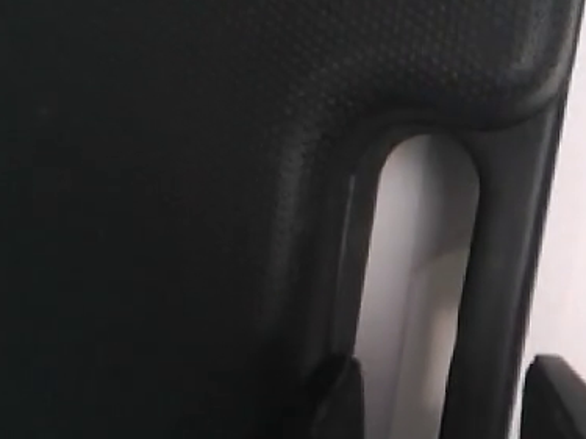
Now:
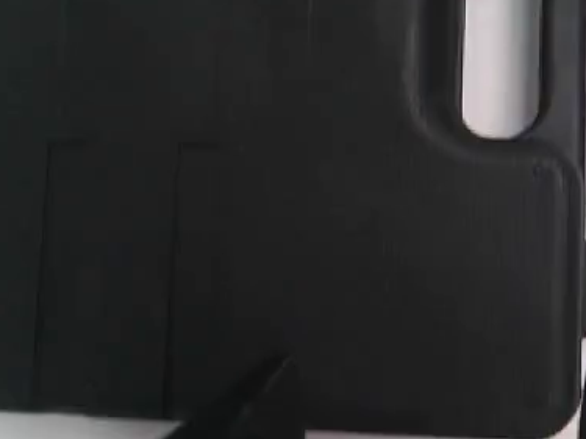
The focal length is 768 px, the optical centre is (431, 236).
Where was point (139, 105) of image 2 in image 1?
out of view
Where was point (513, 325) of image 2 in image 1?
out of view
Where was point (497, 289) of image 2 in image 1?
out of view
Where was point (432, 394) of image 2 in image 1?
out of view
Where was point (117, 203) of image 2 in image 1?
out of view
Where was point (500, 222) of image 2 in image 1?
out of view
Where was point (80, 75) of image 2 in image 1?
out of view
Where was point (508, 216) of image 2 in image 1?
out of view
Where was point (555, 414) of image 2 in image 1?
out of view
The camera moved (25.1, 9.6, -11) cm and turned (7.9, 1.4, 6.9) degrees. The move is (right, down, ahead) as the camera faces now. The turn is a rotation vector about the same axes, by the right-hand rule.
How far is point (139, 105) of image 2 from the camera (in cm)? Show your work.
Match in image 1: out of view, so can't triangulate
Estimated depth: about 22.2 cm
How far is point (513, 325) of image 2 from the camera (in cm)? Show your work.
Match in image 1: out of view, so can't triangulate
Estimated depth: about 20.6 cm
